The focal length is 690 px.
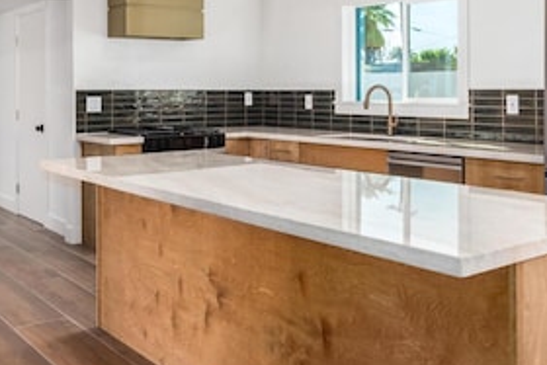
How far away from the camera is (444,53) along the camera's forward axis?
491cm

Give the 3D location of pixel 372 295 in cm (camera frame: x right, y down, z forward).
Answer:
(28, 32, 206)

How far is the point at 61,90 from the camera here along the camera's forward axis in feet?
17.8

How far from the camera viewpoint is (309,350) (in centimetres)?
229

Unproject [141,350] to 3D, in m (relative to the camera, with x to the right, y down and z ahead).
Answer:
(-0.59, 0.73, 3.17)

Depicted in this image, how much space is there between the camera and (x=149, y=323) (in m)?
3.10

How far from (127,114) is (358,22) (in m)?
2.06

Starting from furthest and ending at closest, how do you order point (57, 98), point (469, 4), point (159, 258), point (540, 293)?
point (57, 98) → point (469, 4) → point (159, 258) → point (540, 293)

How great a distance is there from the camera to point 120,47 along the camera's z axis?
550 centimetres

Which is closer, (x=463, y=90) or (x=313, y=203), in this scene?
(x=313, y=203)

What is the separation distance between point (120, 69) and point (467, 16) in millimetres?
2751

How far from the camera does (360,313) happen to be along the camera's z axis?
6.91 ft

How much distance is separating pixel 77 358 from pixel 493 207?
2.06m

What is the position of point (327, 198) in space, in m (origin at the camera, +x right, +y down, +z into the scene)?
(0.16, 0.04, 2.07)

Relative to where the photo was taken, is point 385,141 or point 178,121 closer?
point 385,141

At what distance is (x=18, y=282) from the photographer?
436 centimetres

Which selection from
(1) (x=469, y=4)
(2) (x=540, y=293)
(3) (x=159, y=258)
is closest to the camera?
(2) (x=540, y=293)

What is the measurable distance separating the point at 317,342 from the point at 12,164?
5057mm

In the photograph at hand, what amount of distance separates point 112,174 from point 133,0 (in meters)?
3.01

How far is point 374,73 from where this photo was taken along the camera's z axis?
18.1 ft

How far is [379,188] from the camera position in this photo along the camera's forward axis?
7.57 ft

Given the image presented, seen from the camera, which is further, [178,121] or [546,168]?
[178,121]

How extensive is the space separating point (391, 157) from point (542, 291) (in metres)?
2.75
